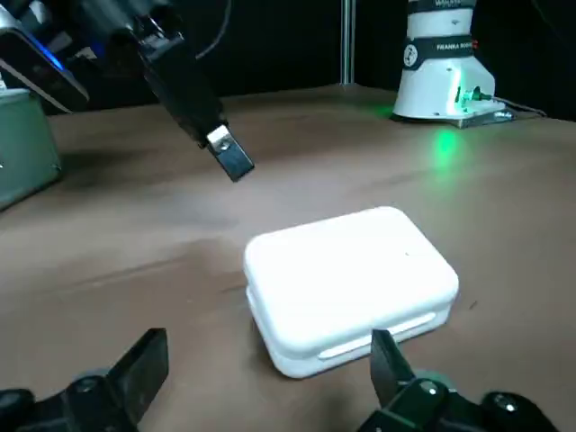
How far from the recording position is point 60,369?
0.19m

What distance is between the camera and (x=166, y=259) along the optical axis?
0.950 feet

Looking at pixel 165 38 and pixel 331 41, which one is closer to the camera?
pixel 165 38

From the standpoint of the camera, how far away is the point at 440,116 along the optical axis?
2.107ft

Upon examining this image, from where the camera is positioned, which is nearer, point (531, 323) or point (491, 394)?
point (491, 394)

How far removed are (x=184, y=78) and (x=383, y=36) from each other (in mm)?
1050

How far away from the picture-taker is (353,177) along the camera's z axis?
435mm

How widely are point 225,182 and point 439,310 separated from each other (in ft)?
1.05

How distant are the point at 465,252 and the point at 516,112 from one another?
0.57 metres

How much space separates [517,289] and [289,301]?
16.3 centimetres

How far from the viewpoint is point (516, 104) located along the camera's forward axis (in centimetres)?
68.9

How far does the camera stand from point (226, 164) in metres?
0.27

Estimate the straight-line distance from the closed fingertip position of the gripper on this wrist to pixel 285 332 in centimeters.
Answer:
1.3

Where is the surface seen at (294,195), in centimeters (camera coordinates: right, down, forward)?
(0.6, -2.9, 39.6)

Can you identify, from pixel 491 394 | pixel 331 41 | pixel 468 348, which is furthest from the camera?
pixel 331 41

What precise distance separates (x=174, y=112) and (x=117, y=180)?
0.27 m

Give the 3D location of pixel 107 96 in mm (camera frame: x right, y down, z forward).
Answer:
(-573, -391, 1091)

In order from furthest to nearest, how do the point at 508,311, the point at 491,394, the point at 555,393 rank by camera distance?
the point at 508,311 → the point at 555,393 → the point at 491,394

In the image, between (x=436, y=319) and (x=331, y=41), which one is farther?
(x=331, y=41)

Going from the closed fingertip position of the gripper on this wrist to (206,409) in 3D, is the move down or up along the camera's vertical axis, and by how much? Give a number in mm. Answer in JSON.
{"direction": "down", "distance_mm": 41}

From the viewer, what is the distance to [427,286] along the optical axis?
0.600 feet

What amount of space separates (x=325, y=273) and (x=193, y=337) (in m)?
0.09

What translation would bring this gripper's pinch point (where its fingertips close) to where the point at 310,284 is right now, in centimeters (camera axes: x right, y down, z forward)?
(1.9, -1.8, 2.4)

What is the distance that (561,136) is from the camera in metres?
0.55

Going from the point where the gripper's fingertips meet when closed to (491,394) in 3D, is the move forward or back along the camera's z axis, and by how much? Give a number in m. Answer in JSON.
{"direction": "back", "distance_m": 0.063}

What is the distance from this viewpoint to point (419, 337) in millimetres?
200

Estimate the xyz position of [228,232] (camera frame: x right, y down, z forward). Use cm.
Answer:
(-5.7, 1.1, 32.6)
